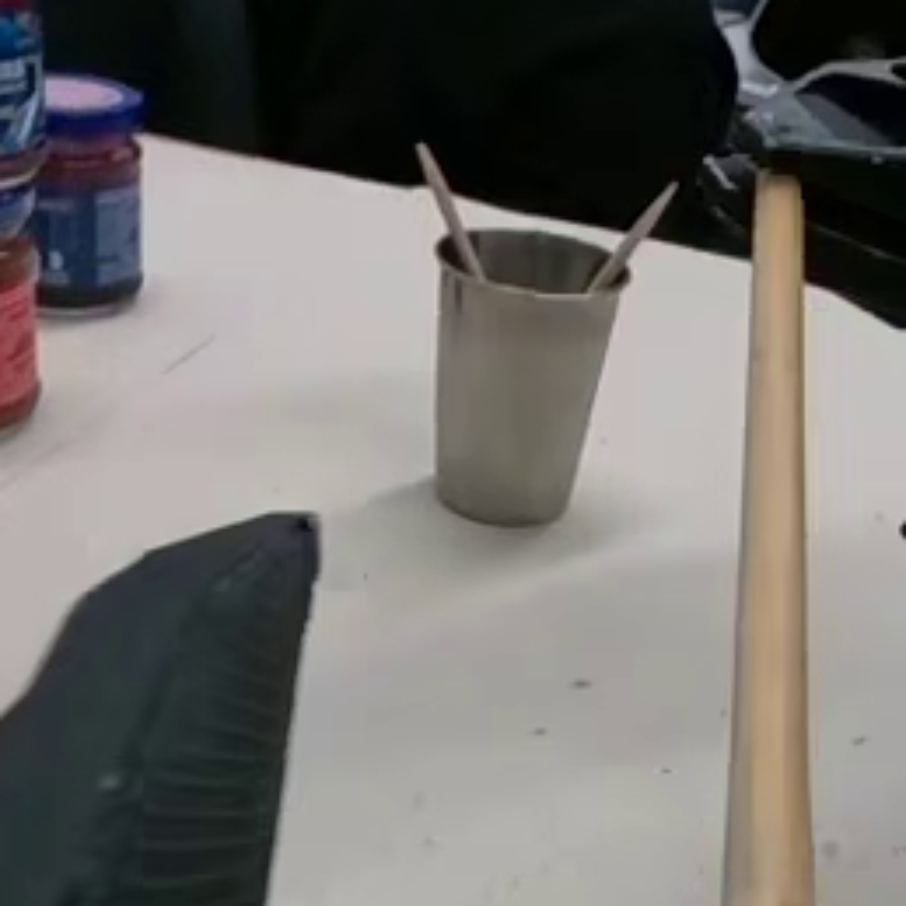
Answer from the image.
The estimated width of the cup is 51 millimeters.
The real-world length of the cup comes to approximately 98 millimeters.
